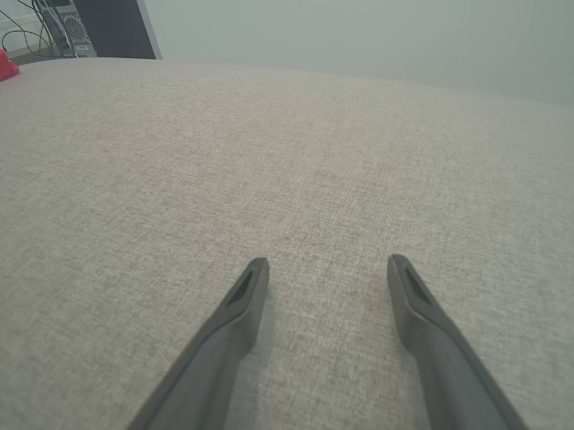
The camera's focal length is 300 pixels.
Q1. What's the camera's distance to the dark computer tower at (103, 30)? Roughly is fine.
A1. ~43 inches

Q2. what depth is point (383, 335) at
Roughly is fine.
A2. ~4 inches

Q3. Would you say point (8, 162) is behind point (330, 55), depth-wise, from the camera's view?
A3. no

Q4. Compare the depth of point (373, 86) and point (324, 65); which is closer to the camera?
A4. point (373, 86)

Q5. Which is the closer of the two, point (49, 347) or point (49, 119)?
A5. point (49, 347)

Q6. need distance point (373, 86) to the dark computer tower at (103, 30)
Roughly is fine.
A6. ~48 inches

